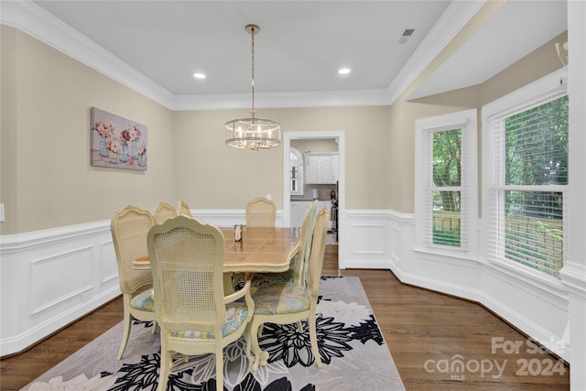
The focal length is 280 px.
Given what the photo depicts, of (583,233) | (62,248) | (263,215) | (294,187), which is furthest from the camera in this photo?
(294,187)

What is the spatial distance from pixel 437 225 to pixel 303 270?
203 cm

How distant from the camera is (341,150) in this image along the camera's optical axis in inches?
173

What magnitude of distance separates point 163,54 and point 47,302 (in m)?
2.65

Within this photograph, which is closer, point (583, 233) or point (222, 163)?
point (583, 233)

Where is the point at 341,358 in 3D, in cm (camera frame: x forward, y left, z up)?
(209, -36, -120)

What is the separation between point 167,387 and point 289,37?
3010 millimetres

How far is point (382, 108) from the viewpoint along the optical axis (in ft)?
14.3

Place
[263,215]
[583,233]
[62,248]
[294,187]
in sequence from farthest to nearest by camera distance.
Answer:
[294,187] → [263,215] → [62,248] → [583,233]

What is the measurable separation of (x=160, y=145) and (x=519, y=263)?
4.62 metres

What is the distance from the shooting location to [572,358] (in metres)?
1.17

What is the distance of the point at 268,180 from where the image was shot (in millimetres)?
4516

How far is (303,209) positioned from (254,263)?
232 inches

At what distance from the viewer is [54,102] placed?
254 centimetres

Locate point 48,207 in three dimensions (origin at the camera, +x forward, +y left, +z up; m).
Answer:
(2.47, 2.13, -0.10)

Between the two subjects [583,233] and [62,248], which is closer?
[583,233]

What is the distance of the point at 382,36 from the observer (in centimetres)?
274

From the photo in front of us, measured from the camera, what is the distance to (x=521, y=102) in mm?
2461

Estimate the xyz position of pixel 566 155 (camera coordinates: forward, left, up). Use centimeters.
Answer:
(213, -206, 30)

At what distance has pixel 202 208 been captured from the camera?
15.1 ft

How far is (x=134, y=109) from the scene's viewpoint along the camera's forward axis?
365 cm

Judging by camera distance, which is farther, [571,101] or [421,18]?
[421,18]

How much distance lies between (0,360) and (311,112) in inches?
166
